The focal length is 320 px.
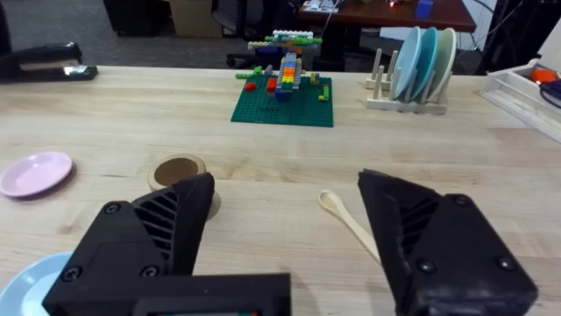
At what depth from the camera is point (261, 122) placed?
50.1 centimetres

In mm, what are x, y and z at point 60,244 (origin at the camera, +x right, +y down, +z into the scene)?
(-231, 94, 331)

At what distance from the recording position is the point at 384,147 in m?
0.458

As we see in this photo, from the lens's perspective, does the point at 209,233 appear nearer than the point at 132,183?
Yes

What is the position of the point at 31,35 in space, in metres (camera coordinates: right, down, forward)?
(-2.321, -1.085, 2.944)

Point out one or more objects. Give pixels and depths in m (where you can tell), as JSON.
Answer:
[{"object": "spoon", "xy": [349, 221], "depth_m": 0.350}, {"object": "cup", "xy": [180, 175]}]

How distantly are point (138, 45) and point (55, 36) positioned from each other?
82.7 cm

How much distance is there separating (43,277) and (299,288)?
0.781 feet

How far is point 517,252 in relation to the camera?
0.328 meters

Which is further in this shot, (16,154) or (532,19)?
(532,19)

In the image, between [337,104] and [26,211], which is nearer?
[26,211]

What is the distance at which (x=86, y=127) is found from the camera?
1.600ft

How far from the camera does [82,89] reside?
578 mm

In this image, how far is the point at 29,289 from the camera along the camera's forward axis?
0.289 m

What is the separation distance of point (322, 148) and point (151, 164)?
0.765 feet

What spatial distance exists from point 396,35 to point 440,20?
1.708 metres

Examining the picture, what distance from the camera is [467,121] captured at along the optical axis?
51.3 cm

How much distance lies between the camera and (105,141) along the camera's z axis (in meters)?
0.462
